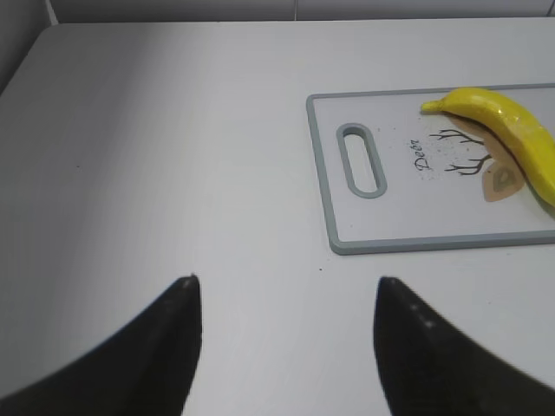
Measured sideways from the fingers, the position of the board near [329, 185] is 47 mm to the right.
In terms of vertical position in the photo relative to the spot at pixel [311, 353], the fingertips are further up.
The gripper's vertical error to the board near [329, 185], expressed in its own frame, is 71 mm down.
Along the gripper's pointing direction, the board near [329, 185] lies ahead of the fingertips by 312 mm.
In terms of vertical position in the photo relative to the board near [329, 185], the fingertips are further down.
